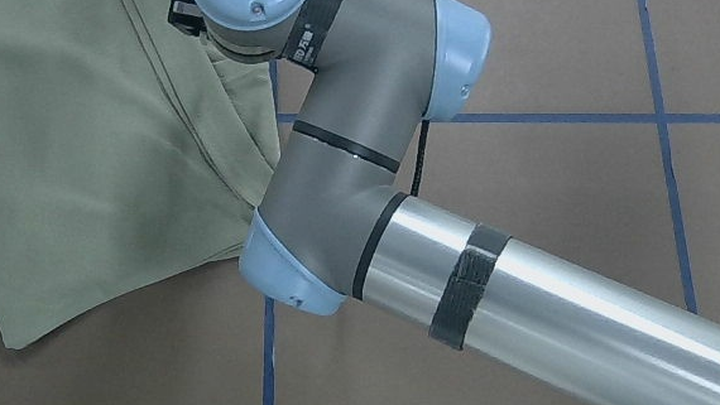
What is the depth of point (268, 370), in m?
0.810
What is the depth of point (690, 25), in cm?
94.1
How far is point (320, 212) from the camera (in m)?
0.549
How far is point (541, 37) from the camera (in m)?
0.935
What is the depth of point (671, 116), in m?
0.901
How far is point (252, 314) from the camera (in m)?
0.826
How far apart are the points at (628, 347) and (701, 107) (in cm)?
50.6
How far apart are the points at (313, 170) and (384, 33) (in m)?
0.095
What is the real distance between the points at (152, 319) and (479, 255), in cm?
39.2
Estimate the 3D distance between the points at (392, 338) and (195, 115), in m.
0.296
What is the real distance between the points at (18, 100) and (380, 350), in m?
0.439
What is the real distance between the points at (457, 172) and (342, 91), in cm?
36.3
